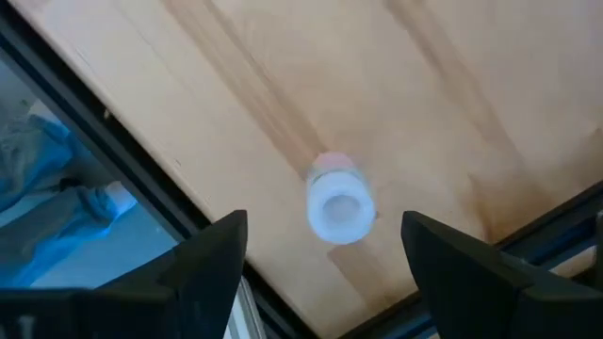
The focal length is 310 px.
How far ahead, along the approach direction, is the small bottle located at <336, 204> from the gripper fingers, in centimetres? Around 3 centimetres
